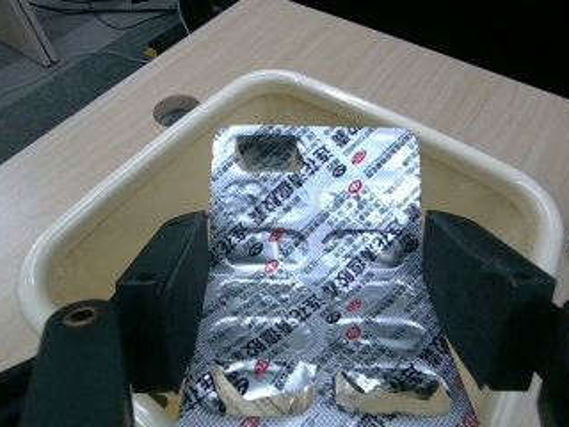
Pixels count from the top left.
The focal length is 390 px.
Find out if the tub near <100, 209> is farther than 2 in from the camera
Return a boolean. true
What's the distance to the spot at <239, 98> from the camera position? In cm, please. around 18.7 cm
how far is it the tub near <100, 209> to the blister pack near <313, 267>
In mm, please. around 98 mm
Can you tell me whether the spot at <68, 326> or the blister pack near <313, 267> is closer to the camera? the spot at <68, 326>
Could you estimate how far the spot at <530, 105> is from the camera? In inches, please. around 15.8 in
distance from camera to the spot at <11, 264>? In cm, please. around 29.5 cm
